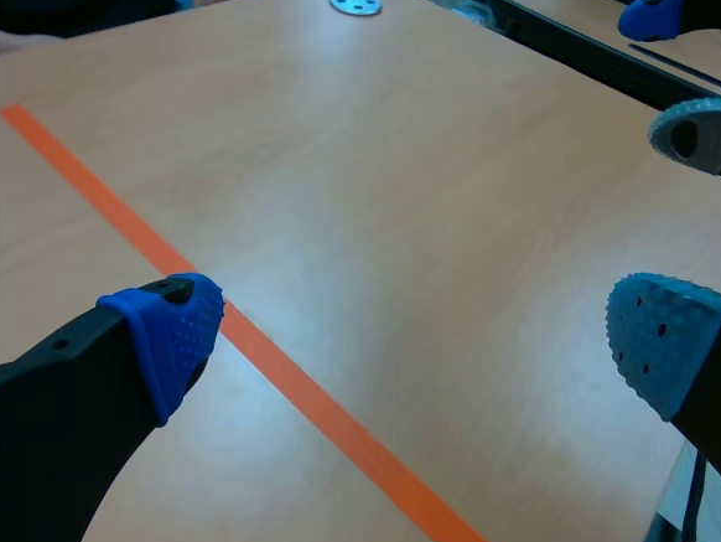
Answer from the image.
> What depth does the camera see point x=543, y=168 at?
Point x=543, y=168 is at a depth of 46.3 centimeters.
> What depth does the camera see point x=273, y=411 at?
Point x=273, y=411 is at a depth of 28.5 centimeters.
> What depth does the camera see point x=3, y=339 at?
Point x=3, y=339 is at a depth of 29.3 centimeters.
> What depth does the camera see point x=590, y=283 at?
Point x=590, y=283 is at a depth of 37.8 centimeters.
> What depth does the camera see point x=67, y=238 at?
Point x=67, y=238 is at a depth of 34.4 centimeters.
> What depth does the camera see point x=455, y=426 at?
Point x=455, y=426 is at a depth of 29.3 centimeters.
